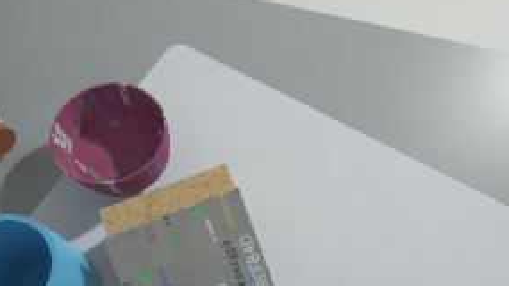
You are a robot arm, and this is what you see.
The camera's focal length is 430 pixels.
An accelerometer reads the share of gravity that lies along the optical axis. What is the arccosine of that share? 27°
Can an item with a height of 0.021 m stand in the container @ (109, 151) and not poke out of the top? yes
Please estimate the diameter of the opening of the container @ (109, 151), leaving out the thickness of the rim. 0.094 m
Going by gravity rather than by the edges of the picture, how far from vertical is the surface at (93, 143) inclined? 90°
